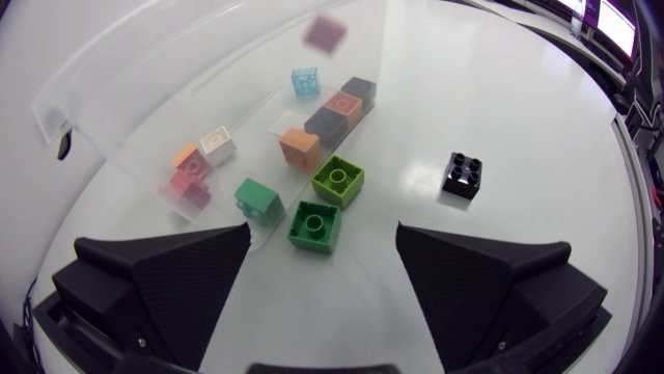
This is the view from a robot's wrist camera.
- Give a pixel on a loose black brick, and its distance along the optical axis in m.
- x=463, y=174, 0.176 m
